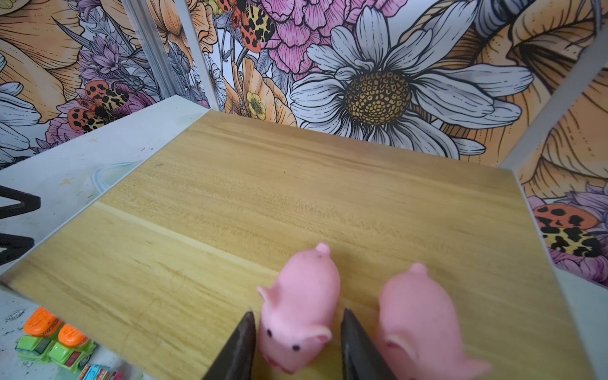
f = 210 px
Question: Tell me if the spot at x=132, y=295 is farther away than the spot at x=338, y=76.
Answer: No.

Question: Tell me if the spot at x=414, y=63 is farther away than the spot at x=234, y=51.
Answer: No.

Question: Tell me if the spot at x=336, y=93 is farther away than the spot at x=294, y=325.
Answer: Yes.

